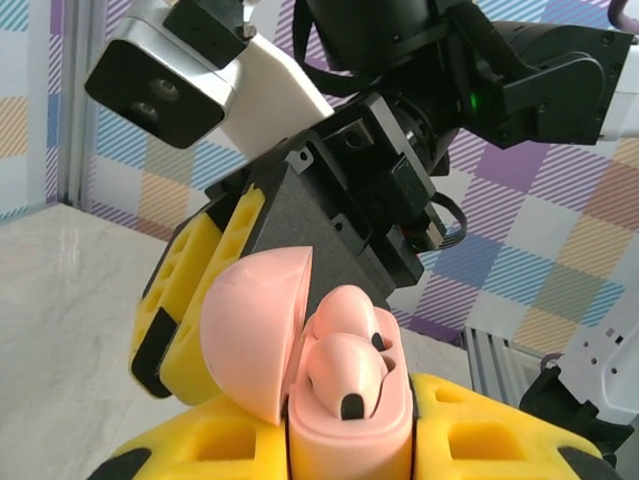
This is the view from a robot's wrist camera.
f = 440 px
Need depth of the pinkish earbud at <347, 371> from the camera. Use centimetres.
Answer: roughly 6.4 centimetres
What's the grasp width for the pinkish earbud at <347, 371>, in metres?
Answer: roughly 0.012 metres
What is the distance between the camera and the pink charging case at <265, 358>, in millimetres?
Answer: roughly 63 millimetres
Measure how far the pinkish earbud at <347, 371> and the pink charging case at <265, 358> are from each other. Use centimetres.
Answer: roughly 1.2 centimetres
